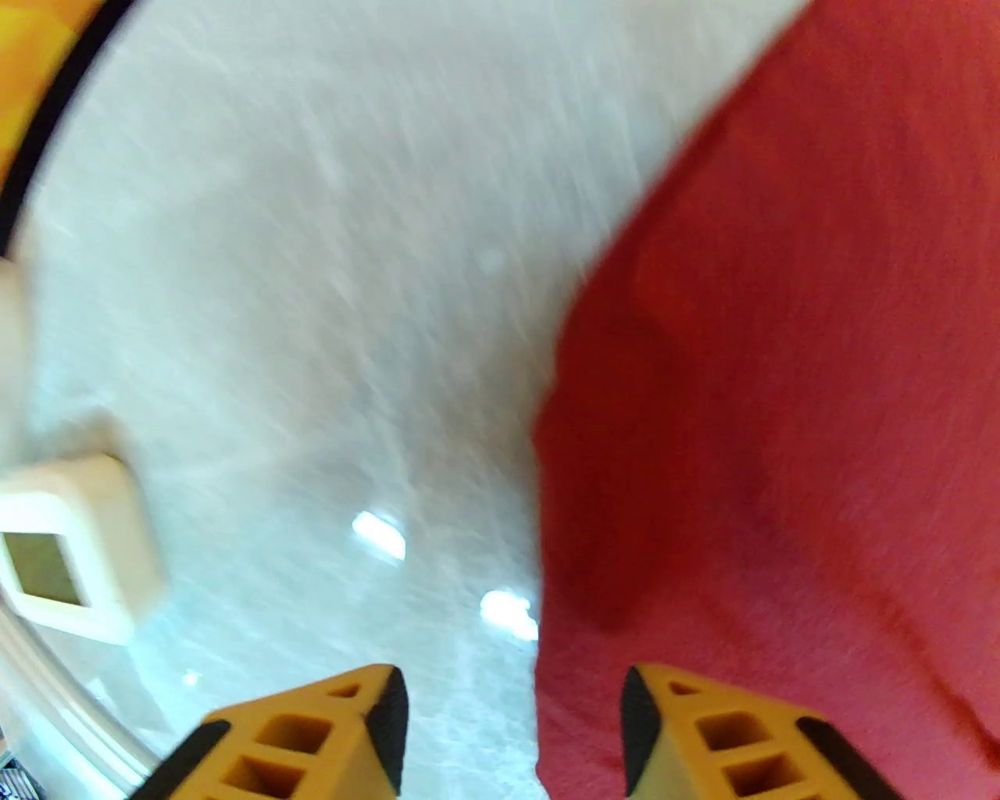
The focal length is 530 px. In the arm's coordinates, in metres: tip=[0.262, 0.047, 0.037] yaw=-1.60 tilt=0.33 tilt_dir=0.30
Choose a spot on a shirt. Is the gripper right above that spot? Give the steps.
Shirt: pixel (780, 390)
Where the gripper would land: (485, 592)
Error right in the picture ≈ 0.066 m
Error up in the picture ≈ 0.050 m
Picture right, in the arm's axes = (cos(yaw), sin(yaw)) = (cos(-1.60), sin(-1.60)) = (-0.029, -1.000)
Picture up, in the arm's axes = (-sin(yaw), cos(yaw)) = (1.000, -0.029)
Move = error right × picture right + error up × picture up = 0.066 × (-0.029, -1.000) + 0.050 × (1.000, -0.029) = (0.048, -0.067) m
Goal = tip + move = (0.262, 0.047) + (0.048, -0.067) = (0.310, -0.020) m
Distance to move = √(0.048² + (-0.067)²) = 0.082 m
Lined up (within 0.02 m)? 0.082 ≥ 0.02, so no
